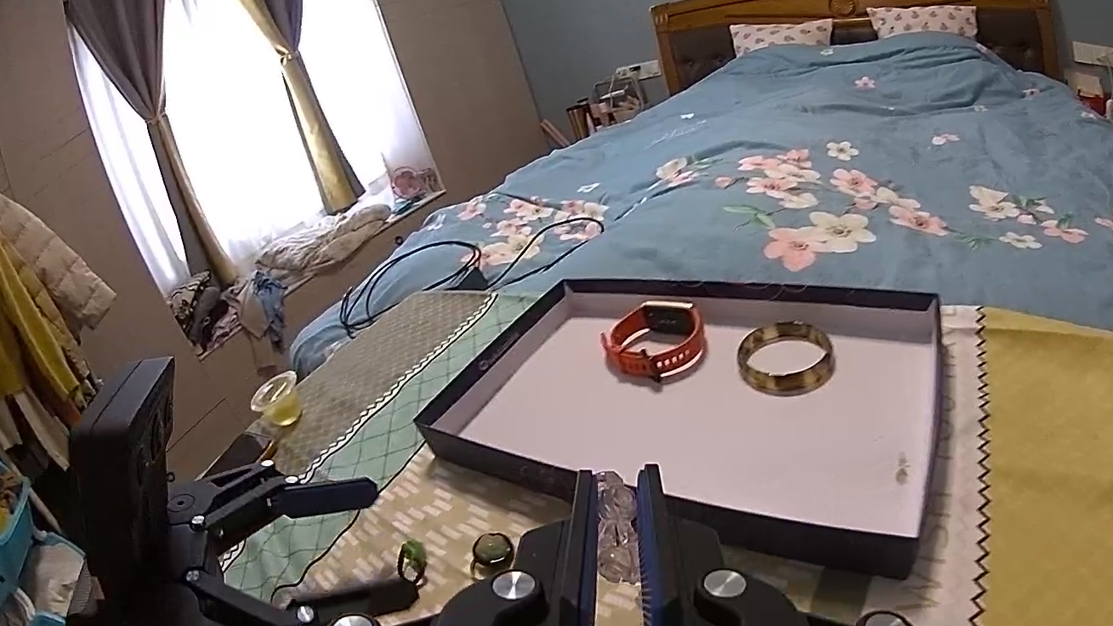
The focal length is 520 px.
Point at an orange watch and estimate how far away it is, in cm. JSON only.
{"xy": [678, 319], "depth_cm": 36.5}
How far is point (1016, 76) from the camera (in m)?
1.163
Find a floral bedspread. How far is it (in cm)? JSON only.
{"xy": [910, 162], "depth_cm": 78.4}
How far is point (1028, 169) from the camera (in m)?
0.683
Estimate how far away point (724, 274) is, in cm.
56.6
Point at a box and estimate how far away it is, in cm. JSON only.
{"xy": [820, 476], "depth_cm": 24.1}
